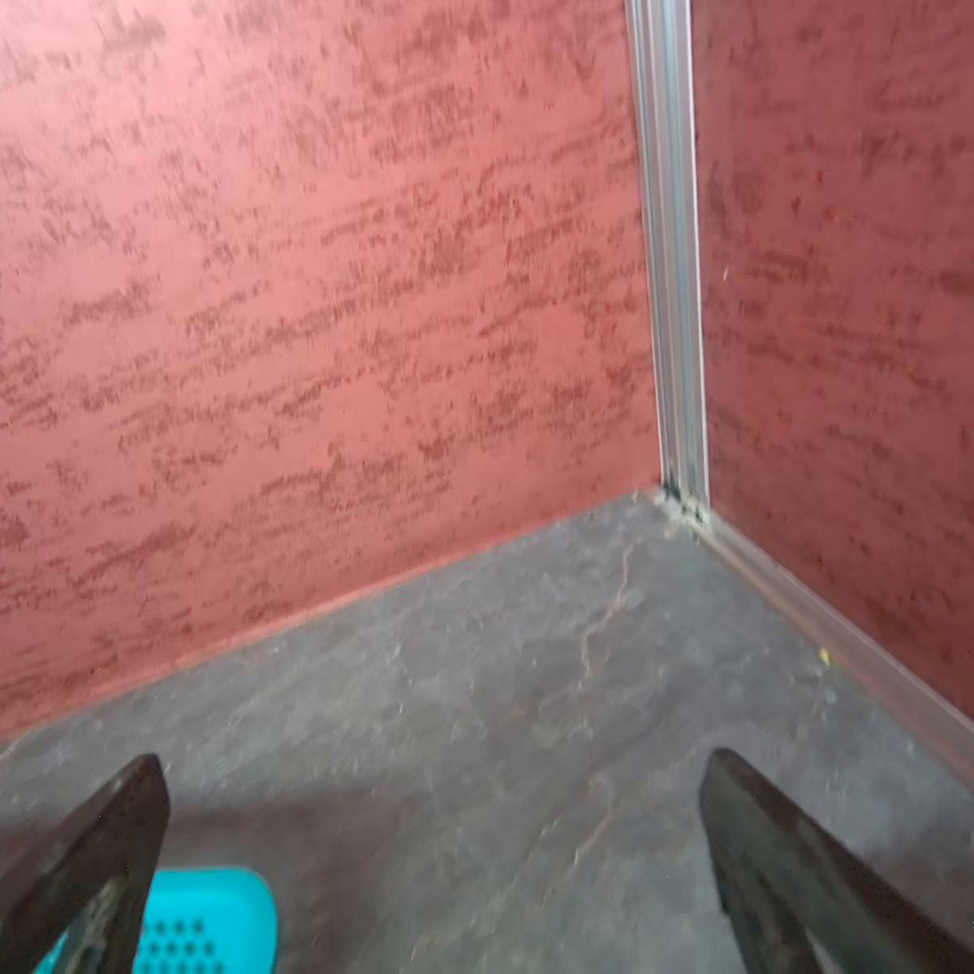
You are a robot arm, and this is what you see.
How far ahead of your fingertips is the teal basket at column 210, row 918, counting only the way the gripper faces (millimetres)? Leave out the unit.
81
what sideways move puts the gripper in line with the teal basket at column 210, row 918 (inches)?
left: 4.0
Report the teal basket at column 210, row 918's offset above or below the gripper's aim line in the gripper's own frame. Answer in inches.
down: 7.9
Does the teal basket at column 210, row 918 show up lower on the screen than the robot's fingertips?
yes
